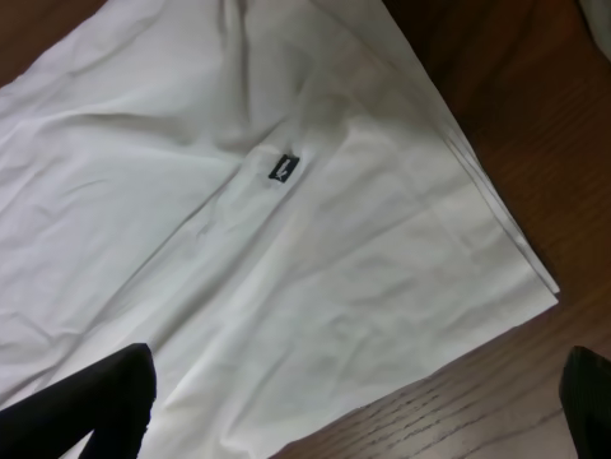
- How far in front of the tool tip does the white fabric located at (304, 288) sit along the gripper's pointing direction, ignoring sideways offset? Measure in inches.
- approx. 5.4 inches
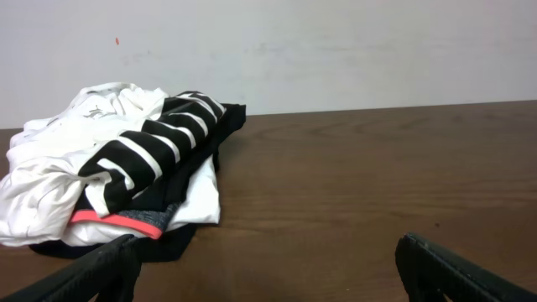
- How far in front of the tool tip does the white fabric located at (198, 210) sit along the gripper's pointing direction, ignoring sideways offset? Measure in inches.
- approx. 6.7 inches
